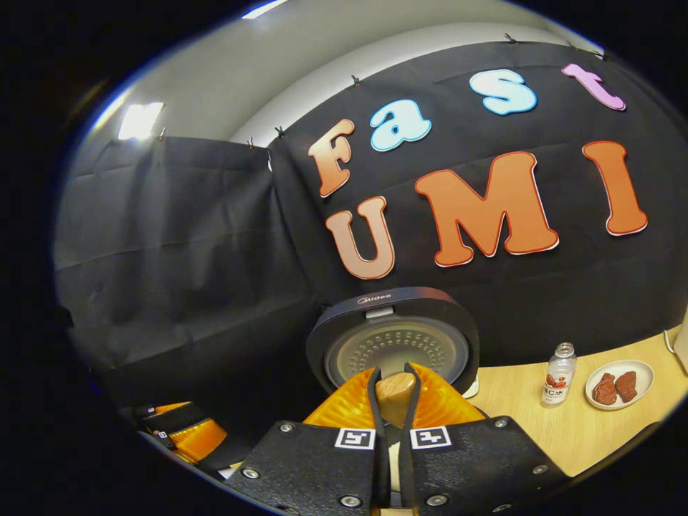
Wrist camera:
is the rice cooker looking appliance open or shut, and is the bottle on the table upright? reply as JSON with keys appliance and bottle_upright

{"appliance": "open", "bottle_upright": true}

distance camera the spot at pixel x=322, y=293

104.6 centimeters.

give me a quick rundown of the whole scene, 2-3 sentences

A gripper with orange fingers is in the foreground, holding something wood-coloured in front of an open Midea appliance. To the right, a light wooden table has a clear bottle and a white dish with two reddish-brown pieces on it. Black cloth hangs behind everything, with big colourful letters stuck on it.

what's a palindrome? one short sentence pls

It's a word or phrase that reads the same forwards and backwards, like "level".

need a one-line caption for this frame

A fisheye view of an orange-fingered gripper working in front of a black backdrop that reads "Fast UMI".

